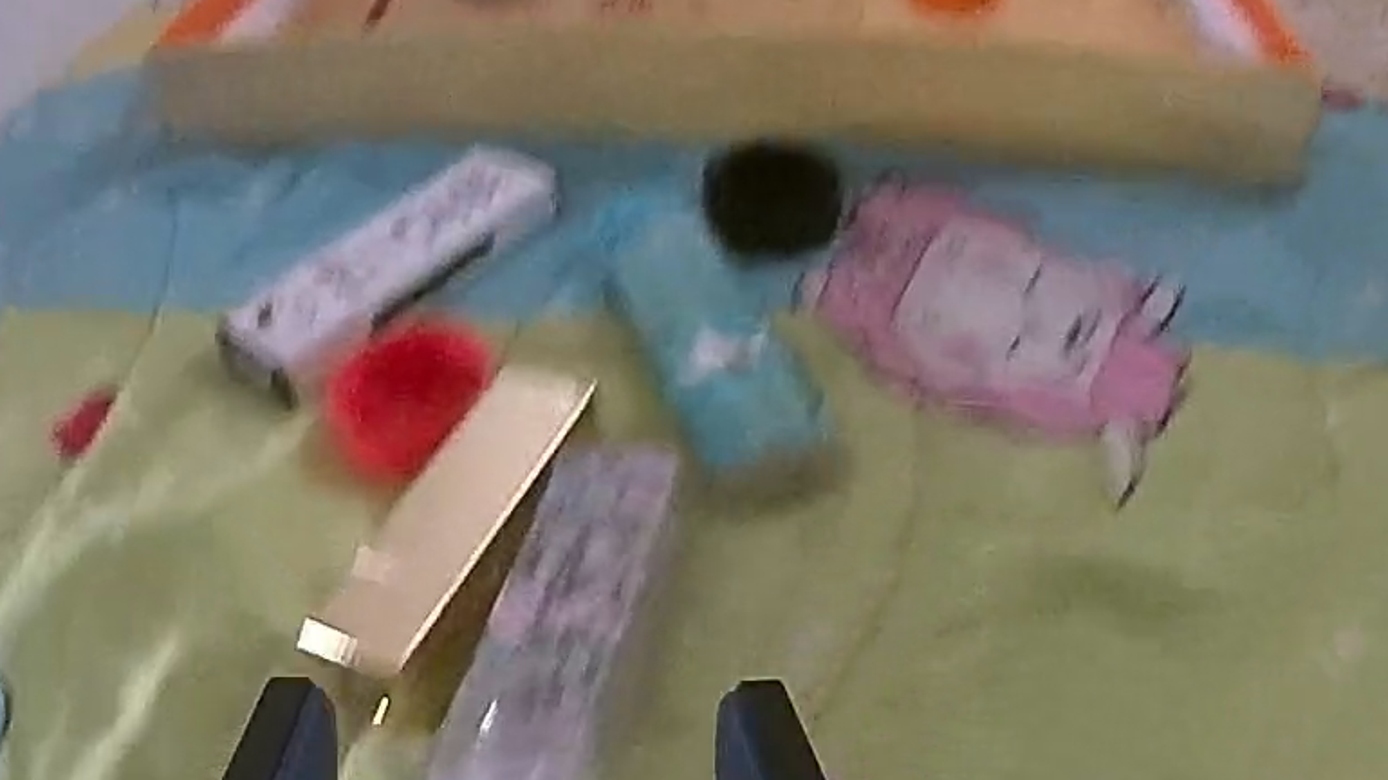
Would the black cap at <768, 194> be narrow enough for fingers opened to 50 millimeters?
yes
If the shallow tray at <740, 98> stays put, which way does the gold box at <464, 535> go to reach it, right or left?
right
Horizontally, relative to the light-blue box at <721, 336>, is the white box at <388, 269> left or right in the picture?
left
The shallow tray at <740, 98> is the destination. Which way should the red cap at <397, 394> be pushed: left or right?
right
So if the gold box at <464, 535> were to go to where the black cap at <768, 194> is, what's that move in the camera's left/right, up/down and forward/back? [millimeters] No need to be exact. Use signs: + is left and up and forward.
[-59, 64, 62]
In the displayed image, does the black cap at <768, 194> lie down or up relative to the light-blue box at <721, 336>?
up
